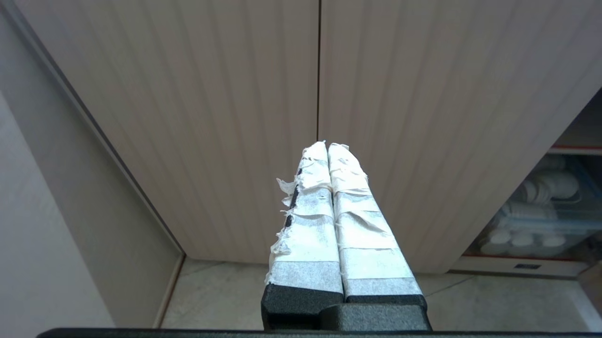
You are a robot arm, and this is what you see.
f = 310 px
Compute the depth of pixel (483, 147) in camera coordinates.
0.558 m
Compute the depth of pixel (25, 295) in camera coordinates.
0.529 m
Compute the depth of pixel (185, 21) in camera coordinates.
0.423 m
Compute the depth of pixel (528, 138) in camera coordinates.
0.532 m
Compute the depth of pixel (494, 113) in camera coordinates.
0.500 m
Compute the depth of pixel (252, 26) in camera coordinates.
0.422 m
